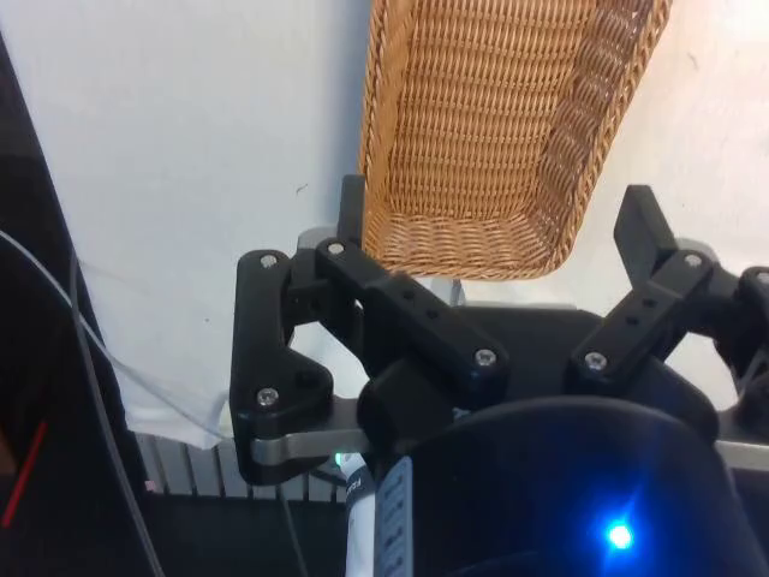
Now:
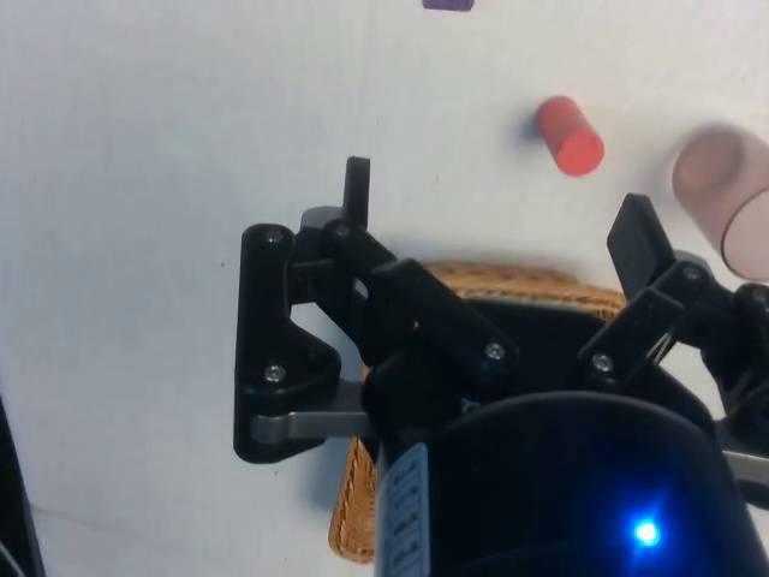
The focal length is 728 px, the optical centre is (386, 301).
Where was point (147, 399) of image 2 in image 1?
[158, 98]
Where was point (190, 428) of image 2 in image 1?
[204, 134]
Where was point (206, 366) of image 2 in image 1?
[212, 58]
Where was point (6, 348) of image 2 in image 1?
[14, 34]
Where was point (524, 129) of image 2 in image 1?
out of view
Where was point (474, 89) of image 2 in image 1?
out of view
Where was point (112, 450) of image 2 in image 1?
[131, 157]
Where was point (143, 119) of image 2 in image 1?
out of view
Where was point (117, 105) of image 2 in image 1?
out of view
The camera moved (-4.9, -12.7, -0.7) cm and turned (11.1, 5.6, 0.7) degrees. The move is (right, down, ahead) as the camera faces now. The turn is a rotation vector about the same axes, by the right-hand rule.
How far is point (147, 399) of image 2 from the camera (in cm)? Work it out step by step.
Match in image 1: (158, 98)
Lens distortion: small
Without the rotation = (158, 98) rotated by (-11.1, -5.6, -0.7) degrees = (85, 243)
Parallax in y = 243 - 399 = -156 px
Pixels from centre = 243 - 301 = -58 px
Depth = (focal length * move down - pixels from centre * move ahead) / parallax = (728 * (-12.7) - (-58) * (-0.7)) / (-156) = (-9245.6 - 40.6) / (-156) = -9286.2 / (-156) = 59.5 cm
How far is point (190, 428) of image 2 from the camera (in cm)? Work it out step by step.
Match in image 1: (204, 134)
Lens distortion: small
Without the rotation = (204, 134) rotated by (-11.1, -5.6, -0.7) degrees = (131, 278)
Parallax in y = 278 - 428 = -150 px
Pixels from centre = 278 - 301 = -23 px
Depth = (focal length * move down - pixels from centre * move ahead) / parallax = (728 * (-12.7) - (-23) * (-0.7)) / (-150) = (-9245.6 - 16.1) / (-150) = -9261.7 / (-150) = 61.7 cm
